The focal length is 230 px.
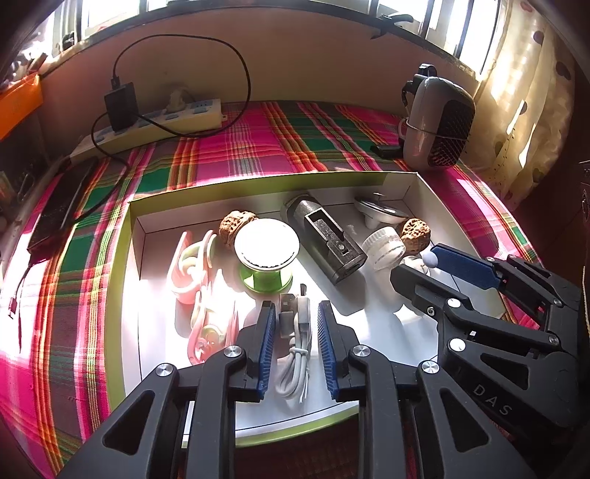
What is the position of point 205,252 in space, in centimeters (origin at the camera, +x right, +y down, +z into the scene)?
(-5.4, 0.2, 13.1)

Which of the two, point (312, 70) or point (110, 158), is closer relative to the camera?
point (110, 158)

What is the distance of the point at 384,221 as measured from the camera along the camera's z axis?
160 millimetres

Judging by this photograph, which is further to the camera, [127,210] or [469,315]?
[127,210]

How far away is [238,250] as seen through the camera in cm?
11.6

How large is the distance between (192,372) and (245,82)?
432 millimetres

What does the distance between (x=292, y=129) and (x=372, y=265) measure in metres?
0.230

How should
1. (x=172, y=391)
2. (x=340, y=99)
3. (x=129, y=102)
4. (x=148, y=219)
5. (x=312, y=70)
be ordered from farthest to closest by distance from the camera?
(x=340, y=99)
(x=312, y=70)
(x=129, y=102)
(x=148, y=219)
(x=172, y=391)

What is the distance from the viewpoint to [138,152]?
0.755ft

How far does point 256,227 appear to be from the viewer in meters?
0.125

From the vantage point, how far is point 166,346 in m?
0.109

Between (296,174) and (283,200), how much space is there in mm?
23

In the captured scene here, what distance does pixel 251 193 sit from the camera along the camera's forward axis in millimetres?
155

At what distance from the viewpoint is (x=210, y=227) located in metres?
0.161

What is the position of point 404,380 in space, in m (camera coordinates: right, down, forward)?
(0.039, 0.046, 0.064)

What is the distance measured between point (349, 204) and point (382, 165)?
108 millimetres

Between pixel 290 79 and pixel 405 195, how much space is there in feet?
1.045

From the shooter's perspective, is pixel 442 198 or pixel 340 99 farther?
pixel 340 99

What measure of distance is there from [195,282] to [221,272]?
2.6cm

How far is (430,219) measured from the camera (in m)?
0.179

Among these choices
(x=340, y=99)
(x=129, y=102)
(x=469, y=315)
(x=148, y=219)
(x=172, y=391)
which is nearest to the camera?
(x=172, y=391)

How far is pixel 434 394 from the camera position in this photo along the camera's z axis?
0.051 metres

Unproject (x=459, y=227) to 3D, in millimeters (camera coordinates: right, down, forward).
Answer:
(133, -18, 149)
